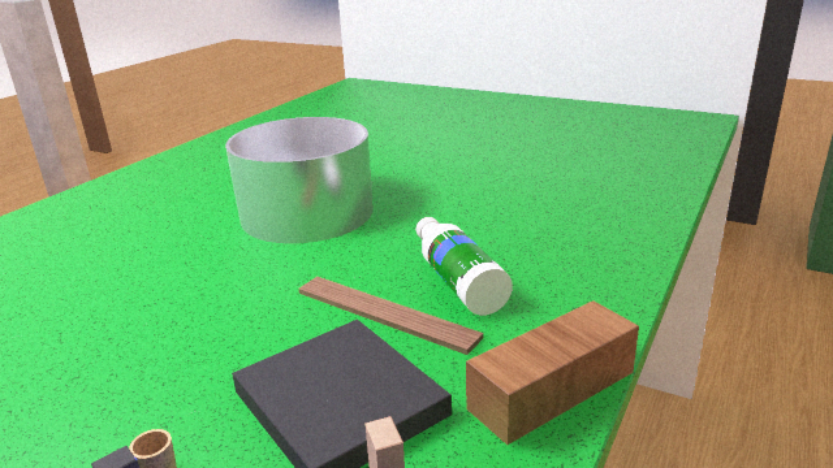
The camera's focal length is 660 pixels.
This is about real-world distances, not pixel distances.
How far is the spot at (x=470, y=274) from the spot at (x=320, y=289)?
Approximately 180 mm.

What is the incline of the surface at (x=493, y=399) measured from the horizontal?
Approximately 90°.

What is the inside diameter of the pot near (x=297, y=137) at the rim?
Approximately 183 mm.

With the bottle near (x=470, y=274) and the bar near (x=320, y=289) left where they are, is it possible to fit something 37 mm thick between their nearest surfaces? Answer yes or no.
No.

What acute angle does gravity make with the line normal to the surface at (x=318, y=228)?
Approximately 89°.

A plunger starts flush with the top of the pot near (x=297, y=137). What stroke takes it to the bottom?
Approximately 113 mm.

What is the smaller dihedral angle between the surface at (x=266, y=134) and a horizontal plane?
Approximately 90°.

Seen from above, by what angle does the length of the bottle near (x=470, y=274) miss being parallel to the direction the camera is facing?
Approximately 20°.

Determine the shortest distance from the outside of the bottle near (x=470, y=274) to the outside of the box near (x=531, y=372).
Approximately 96 mm.

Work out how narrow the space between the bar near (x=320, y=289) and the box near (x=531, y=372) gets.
Approximately 60 mm.

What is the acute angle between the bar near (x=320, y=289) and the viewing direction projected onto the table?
Approximately 55°.

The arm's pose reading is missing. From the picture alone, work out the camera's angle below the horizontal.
Approximately 27°.

